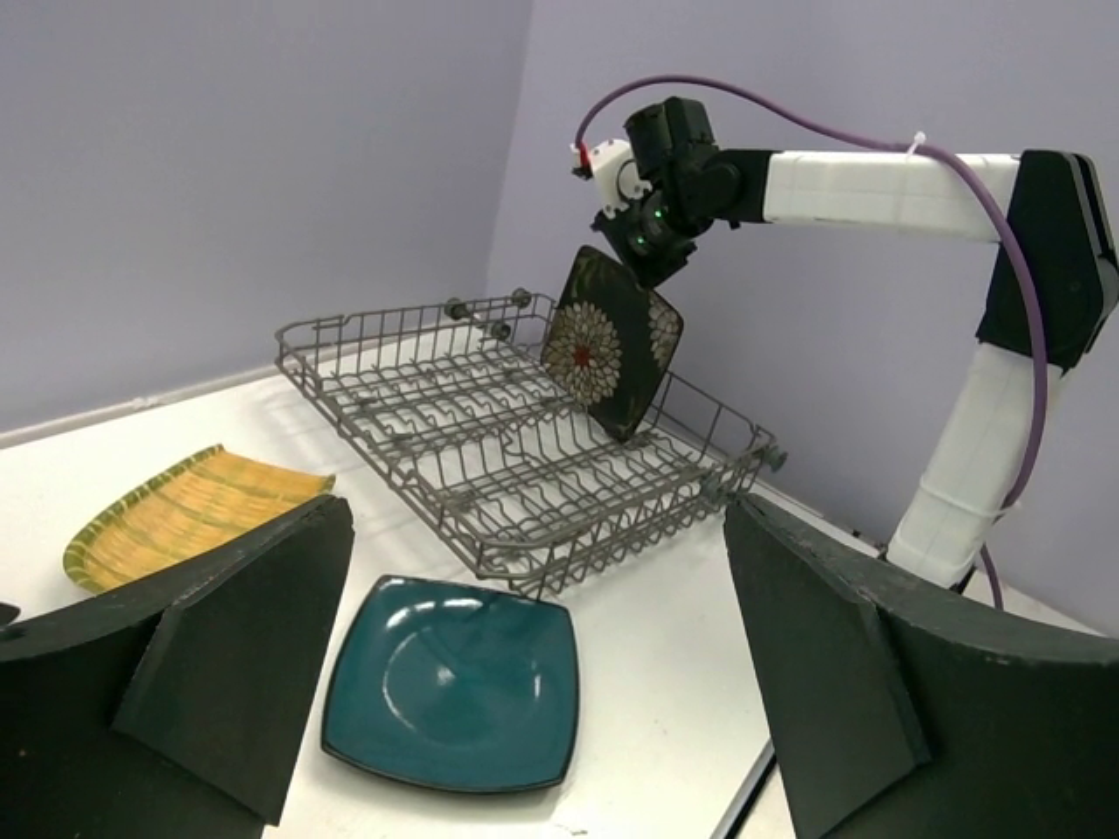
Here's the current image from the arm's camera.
From the image, the width of the teal plate at (451,694) is estimated at 0.18 meters.
The teal plate at (451,694) has a depth from the camera of 0.51 meters.
As for the yellow plate at (215,493) and the rack at (441,394), the farther away is the rack.
